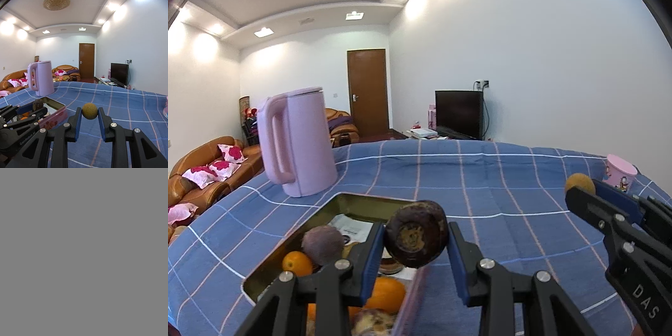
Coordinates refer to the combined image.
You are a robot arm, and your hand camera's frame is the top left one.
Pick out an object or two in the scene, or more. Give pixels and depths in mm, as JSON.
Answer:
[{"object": "tan fruit", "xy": [89, 111], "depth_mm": 111}]

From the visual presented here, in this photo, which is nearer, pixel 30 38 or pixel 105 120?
pixel 105 120

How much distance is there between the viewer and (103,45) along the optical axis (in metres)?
2.995

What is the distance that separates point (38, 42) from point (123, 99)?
5.120 meters

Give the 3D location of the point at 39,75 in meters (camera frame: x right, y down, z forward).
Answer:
(-0.264, -0.054, 0.420)

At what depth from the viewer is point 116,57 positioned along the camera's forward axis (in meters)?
2.059

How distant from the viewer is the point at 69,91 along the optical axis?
1.583 feet

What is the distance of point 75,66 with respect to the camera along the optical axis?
14.119 feet

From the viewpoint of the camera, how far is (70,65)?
4240 millimetres

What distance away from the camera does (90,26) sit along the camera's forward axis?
10.124 feet

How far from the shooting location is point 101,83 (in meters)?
2.303

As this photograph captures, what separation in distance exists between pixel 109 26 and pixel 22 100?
3120mm

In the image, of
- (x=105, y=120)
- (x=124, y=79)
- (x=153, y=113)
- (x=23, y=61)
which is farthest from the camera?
(x=23, y=61)

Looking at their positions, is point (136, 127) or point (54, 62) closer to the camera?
point (136, 127)

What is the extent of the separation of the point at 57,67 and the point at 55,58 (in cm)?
62.4

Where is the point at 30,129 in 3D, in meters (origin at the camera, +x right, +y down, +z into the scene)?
(-0.074, 0.059, 0.075)

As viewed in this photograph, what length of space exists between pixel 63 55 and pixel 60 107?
4258 millimetres

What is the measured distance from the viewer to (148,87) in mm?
978
